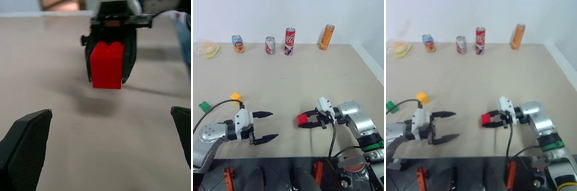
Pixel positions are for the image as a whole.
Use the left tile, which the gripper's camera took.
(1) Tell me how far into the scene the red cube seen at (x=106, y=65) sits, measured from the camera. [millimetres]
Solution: ~184 mm
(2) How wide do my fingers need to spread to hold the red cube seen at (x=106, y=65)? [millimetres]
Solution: ~34 mm
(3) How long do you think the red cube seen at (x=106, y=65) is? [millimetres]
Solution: ~51 mm
